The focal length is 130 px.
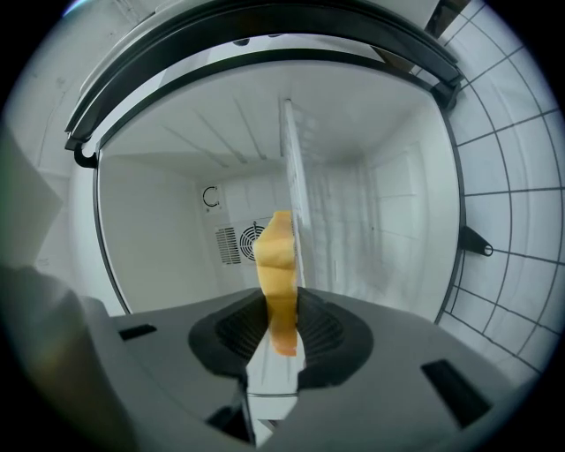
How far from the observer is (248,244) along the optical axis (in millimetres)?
285

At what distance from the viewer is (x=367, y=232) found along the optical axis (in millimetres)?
260

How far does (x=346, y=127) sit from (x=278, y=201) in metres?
0.178

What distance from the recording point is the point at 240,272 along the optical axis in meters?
0.298

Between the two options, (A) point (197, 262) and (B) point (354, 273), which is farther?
(B) point (354, 273)

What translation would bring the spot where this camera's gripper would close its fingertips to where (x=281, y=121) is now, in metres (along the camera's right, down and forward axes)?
(0.005, -0.172, 0.024)

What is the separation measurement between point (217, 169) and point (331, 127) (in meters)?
0.213

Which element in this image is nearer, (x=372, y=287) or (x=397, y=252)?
(x=397, y=252)

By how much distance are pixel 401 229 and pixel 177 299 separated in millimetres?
386

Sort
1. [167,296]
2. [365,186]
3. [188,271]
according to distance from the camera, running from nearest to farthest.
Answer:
[167,296] → [188,271] → [365,186]

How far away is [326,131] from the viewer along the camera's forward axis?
0.520 ft

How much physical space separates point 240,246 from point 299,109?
270 millimetres

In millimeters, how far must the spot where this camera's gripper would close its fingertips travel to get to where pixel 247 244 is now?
193

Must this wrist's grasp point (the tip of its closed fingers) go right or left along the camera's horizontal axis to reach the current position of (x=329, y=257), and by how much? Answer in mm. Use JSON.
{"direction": "right", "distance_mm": 112}

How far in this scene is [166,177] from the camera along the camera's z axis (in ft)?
0.588

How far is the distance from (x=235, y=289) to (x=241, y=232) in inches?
5.84

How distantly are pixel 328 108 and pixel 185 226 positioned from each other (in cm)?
29.5

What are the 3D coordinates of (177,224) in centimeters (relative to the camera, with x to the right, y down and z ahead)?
(-19.3, 0.1, 20.5)

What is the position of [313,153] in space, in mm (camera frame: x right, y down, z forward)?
(57, -131, 225)

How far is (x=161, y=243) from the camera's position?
167 mm

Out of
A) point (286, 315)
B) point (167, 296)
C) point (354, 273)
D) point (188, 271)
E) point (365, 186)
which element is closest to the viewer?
point (286, 315)

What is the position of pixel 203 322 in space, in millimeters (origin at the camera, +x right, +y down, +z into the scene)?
(-40, 49, 52)

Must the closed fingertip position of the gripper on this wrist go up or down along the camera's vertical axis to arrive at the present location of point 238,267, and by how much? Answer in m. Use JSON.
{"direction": "down", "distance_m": 0.047}

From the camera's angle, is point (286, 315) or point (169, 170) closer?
point (286, 315)

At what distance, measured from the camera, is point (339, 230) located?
0.904ft

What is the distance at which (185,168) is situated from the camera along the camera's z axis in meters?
0.195

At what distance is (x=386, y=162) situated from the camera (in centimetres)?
17.5
